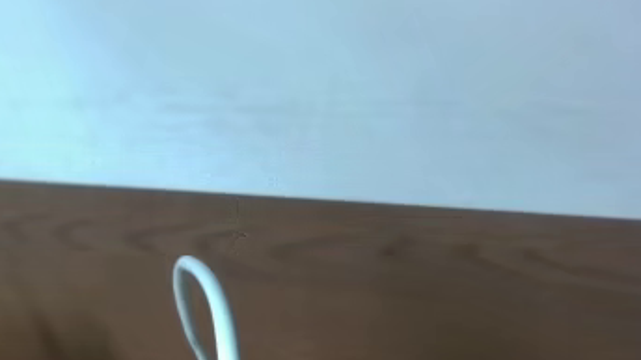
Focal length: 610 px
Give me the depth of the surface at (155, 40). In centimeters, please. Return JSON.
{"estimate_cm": 73.1}

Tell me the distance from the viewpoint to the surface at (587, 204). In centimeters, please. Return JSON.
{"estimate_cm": 81.5}

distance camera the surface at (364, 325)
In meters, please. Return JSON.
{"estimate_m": 0.693}

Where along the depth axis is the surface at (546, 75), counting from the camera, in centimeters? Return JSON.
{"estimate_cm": 71.7}

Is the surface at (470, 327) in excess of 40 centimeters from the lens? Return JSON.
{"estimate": true}

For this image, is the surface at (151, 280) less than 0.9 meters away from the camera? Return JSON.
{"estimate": true}

